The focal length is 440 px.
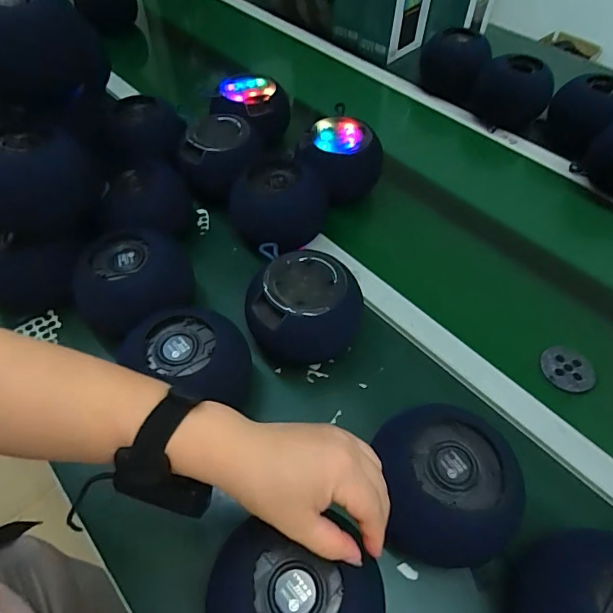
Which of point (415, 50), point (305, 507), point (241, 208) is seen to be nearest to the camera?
point (305, 507)

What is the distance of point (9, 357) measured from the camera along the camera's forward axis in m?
0.27

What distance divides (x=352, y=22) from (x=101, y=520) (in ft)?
3.38

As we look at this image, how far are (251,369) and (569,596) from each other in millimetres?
359

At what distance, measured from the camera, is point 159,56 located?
113.0 centimetres

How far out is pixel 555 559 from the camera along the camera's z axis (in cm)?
34.9

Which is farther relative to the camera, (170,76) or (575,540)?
(170,76)

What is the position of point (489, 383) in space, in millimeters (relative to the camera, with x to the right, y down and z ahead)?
(211, 89, 510)

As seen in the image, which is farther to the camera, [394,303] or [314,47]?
[314,47]

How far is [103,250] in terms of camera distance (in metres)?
0.52

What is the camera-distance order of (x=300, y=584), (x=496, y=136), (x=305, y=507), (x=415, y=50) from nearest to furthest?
1. (x=305, y=507)
2. (x=300, y=584)
3. (x=496, y=136)
4. (x=415, y=50)

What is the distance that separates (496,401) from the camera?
19.67 inches

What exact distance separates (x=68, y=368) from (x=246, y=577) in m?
0.20

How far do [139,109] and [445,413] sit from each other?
643mm

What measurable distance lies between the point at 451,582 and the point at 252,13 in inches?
51.20

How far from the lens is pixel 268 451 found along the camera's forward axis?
10.85 inches

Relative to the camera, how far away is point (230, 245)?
64.1 cm

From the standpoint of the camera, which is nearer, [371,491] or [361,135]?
[371,491]

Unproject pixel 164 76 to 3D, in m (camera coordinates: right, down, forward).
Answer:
(-0.380, -0.613, 1.175)

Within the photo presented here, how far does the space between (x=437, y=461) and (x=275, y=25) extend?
1155mm

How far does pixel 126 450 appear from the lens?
284 mm

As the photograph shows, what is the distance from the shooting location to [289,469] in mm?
270

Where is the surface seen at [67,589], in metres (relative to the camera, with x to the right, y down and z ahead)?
(-0.249, 0.295, 0.460)
